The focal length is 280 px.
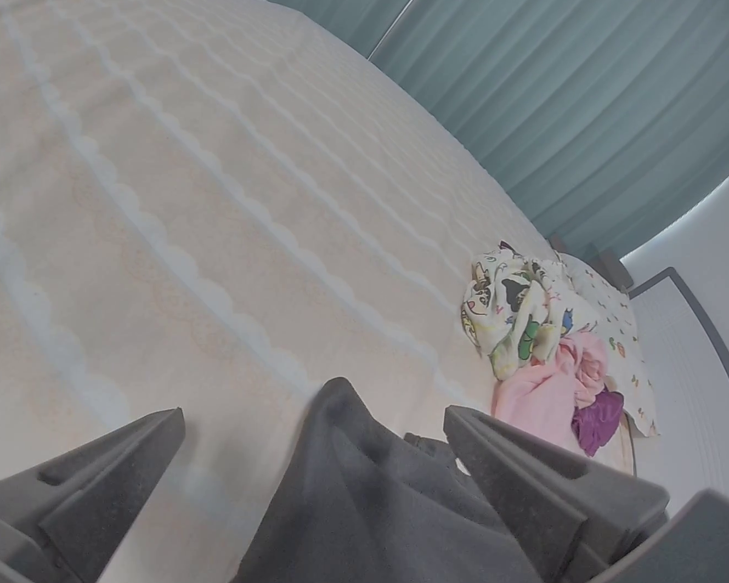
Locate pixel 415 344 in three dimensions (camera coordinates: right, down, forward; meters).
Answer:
(0.043, 0.044, 0.237)

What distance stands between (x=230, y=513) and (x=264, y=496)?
0.018m

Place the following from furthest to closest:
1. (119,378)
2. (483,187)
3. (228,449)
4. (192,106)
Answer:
(483,187) > (192,106) > (228,449) > (119,378)

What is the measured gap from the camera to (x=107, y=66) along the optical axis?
0.497 feet

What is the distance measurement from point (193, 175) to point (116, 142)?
0.064m

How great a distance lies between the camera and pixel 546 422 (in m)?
0.247

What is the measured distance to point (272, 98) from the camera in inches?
11.58

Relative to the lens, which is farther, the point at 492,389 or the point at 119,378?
the point at 492,389

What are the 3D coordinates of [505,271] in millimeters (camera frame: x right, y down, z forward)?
(185, -24, 362)

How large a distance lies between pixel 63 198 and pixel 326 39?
1057mm

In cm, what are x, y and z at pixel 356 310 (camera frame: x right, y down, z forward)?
(-0.5, 1.4, 21.2)

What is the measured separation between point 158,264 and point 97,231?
41 millimetres

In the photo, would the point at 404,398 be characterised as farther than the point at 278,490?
Yes

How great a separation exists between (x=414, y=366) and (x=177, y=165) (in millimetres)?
234

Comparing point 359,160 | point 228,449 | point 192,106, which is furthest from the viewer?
point 359,160

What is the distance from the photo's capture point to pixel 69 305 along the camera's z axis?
8.8 centimetres

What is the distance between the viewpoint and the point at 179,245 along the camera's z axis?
142mm

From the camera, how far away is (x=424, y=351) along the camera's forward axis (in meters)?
0.240

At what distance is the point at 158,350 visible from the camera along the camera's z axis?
0.367ft

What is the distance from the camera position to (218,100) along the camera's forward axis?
9.00 inches

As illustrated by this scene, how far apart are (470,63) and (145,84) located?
1441 millimetres

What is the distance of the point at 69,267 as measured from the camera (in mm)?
93

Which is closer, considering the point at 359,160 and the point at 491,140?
the point at 359,160
